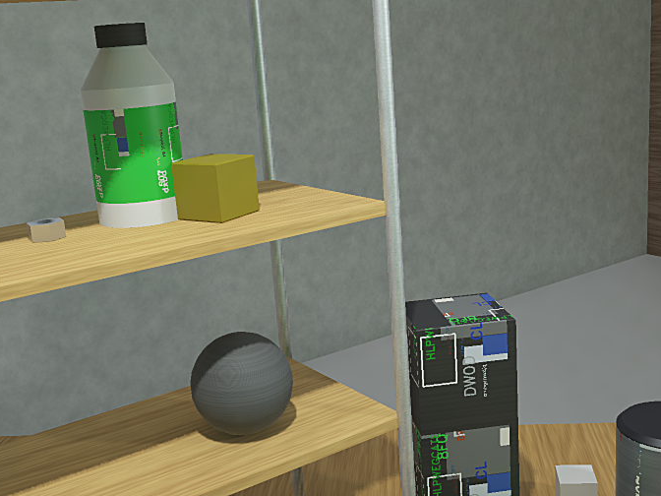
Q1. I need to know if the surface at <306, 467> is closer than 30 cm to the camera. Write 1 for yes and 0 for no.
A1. 0

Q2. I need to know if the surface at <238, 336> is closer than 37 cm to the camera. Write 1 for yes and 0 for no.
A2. 0

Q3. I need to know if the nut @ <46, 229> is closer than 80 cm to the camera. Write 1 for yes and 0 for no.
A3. 1

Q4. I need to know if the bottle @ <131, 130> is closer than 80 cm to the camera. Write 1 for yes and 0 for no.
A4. 1

